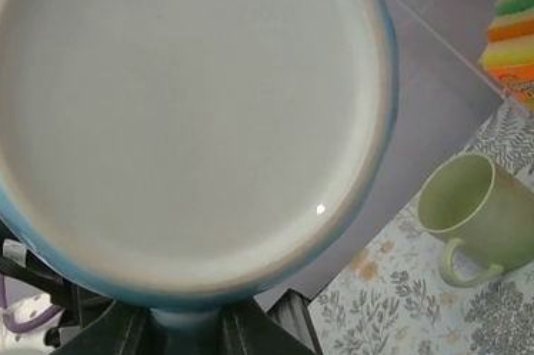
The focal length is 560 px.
fingertips → the green mug at column 474, row 215:
413 mm
